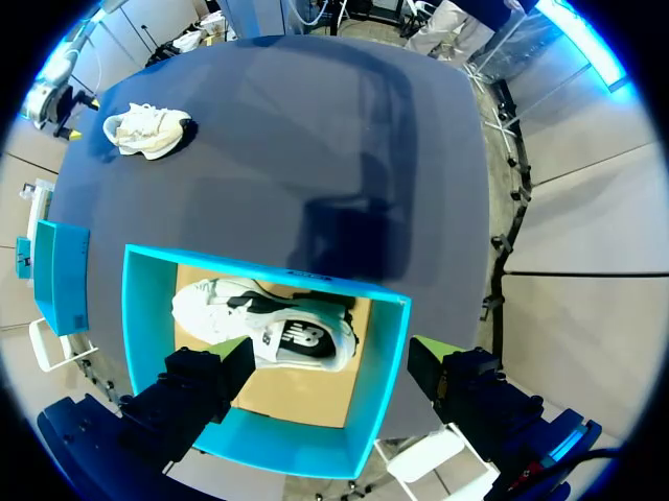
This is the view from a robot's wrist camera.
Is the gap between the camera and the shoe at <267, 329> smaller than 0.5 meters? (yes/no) Yes.
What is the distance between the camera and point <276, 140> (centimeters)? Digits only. 36.1
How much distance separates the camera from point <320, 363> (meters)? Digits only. 0.252
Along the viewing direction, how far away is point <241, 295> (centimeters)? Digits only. 28.9
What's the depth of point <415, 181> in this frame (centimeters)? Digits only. 37.0
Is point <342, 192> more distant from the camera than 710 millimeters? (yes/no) No.
